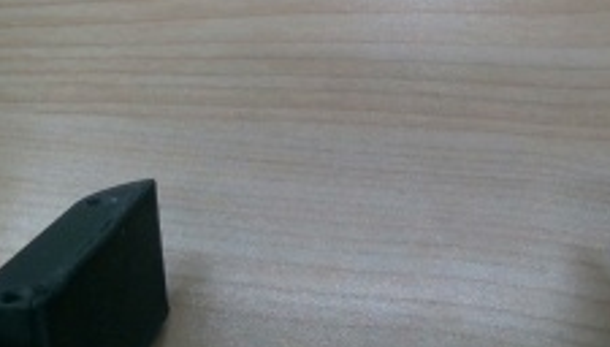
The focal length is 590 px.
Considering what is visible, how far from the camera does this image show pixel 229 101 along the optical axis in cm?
12.4

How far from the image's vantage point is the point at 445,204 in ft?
0.358

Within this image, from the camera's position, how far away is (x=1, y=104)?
5.02 inches

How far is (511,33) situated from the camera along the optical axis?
12.8cm

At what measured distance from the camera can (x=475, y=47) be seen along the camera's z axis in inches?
5.00

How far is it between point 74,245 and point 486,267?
2.67 inches

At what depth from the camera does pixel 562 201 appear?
0.353 feet

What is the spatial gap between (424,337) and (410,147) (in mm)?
37

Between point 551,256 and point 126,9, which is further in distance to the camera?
point 126,9

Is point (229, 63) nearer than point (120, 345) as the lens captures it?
No

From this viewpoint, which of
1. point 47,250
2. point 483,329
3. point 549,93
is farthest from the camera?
point 549,93

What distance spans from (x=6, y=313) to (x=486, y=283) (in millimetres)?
74

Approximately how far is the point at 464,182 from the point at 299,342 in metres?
0.043

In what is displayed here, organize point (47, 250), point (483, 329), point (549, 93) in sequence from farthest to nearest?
point (549, 93), point (483, 329), point (47, 250)

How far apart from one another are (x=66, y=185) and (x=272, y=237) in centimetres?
4.2

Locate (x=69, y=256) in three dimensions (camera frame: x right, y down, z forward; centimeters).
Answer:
(-2.6, 0.9, 6.8)

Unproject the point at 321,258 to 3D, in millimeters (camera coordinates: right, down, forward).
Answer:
(3, 15, 106)

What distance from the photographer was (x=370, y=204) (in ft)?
0.362

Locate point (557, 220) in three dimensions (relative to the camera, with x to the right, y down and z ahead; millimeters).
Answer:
(47, 9, 106)

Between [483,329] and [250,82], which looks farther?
[250,82]

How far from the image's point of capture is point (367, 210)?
11.0 centimetres

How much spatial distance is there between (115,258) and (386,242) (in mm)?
50

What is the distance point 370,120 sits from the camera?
119 mm
